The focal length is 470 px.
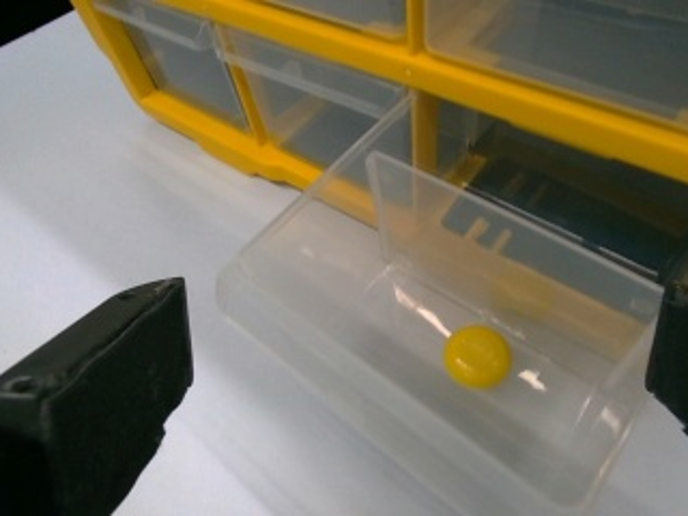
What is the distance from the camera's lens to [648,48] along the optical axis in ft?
0.400

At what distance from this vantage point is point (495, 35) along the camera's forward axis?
149 mm

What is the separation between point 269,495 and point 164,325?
151 millimetres

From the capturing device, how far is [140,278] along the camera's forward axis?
28.6 centimetres

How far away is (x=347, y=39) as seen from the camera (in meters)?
0.190

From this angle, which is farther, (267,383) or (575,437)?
(267,383)

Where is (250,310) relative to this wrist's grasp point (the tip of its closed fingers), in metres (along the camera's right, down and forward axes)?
(-0.044, 0.010, 0.033)

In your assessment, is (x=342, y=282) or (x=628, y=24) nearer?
(x=628, y=24)

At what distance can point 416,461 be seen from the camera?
0.116 m

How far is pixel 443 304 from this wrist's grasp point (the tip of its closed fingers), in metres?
0.137

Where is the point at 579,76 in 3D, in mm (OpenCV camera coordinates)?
(73, -57, 141)

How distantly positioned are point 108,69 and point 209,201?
226 mm

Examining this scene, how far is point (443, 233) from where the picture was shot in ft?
0.617

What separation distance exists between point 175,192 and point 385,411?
25.8 centimetres

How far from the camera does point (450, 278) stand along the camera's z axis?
0.218 metres

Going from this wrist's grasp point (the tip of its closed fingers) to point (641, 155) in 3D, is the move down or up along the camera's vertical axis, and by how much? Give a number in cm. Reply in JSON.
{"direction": "up", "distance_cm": 3.8}

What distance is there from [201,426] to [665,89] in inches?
8.92

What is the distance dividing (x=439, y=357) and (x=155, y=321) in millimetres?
171

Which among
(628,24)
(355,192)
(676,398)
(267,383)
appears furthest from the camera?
(267,383)

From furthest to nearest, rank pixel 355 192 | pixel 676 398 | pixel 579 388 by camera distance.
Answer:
pixel 579 388
pixel 355 192
pixel 676 398

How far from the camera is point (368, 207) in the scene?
7.76 inches

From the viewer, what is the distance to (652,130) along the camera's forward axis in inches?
5.32

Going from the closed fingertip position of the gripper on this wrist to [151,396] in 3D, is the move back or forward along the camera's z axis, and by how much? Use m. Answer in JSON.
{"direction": "back", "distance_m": 0.034}

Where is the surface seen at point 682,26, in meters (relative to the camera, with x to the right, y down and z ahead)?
(0.086, -0.059, 0.113)

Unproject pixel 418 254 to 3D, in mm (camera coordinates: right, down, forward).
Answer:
(35, -2, 220)

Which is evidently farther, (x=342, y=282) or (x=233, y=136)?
(x=233, y=136)
